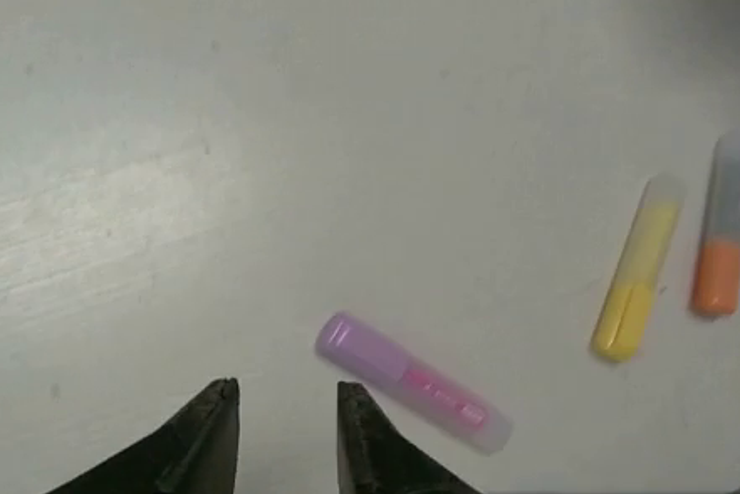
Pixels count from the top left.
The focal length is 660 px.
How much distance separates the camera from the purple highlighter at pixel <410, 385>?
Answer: 13.3 inches.
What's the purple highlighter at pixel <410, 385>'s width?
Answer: 1.0 inches.
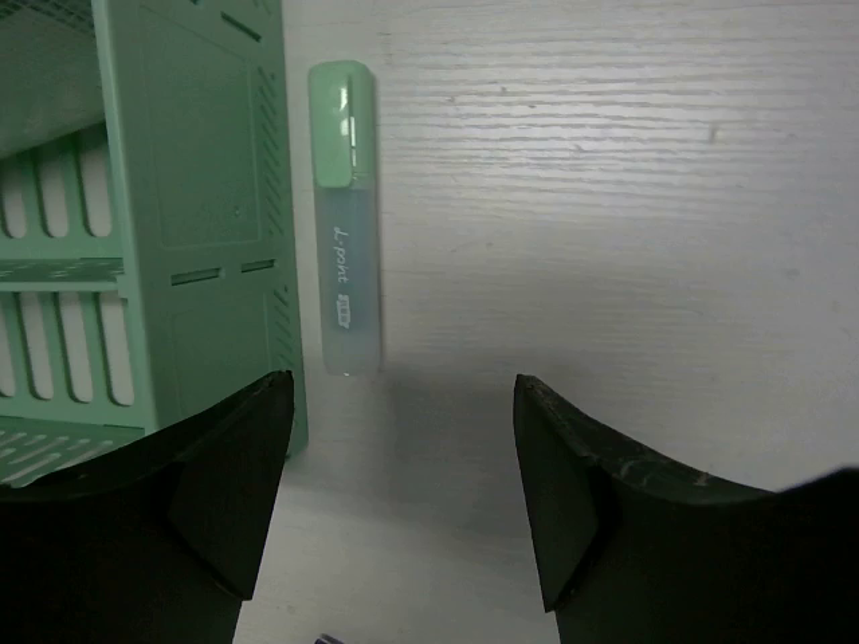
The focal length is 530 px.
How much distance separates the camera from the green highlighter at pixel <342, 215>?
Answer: 7.7 inches.
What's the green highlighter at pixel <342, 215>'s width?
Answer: 0.9 inches.
